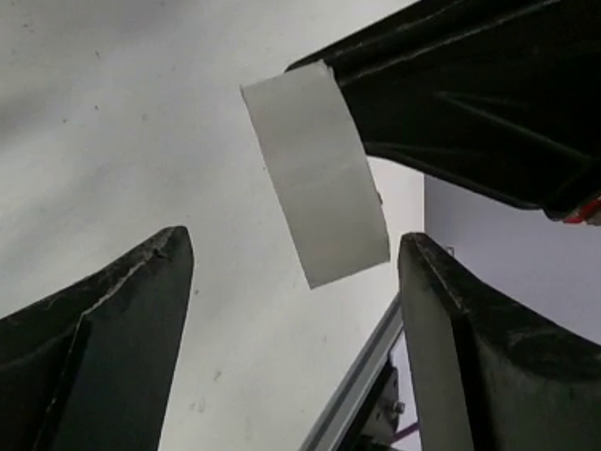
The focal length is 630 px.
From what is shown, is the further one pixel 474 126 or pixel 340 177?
pixel 474 126

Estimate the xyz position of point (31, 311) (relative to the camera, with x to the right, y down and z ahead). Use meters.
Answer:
(-0.041, 0.013, 0.097)

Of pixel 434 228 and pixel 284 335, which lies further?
pixel 434 228

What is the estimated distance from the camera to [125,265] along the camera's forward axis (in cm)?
12.0

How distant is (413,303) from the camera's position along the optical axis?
127 millimetres

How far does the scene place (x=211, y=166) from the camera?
0.278 metres

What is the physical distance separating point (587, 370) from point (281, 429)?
1.089 feet

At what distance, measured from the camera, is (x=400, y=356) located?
1.905 feet

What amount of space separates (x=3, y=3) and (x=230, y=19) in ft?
0.391

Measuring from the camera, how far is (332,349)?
0.439 m

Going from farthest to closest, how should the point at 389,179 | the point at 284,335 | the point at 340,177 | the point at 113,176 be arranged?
the point at 389,179
the point at 284,335
the point at 113,176
the point at 340,177

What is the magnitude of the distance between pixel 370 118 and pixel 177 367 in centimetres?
16.0

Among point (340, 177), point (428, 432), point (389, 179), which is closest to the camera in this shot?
point (428, 432)

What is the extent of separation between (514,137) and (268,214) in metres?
0.185

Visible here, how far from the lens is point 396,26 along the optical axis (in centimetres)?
15.0

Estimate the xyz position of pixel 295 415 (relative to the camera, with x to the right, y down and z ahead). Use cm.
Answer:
(-0.3, 11.6, 39.5)

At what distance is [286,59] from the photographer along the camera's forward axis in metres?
0.326

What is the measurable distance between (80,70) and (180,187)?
0.233 ft

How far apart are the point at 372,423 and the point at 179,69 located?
338mm

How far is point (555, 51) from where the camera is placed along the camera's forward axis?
145mm

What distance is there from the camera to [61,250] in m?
0.206

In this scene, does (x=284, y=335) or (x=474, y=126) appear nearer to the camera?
(x=474, y=126)

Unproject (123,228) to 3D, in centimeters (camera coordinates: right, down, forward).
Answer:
(-6.5, 0.1, 23.2)
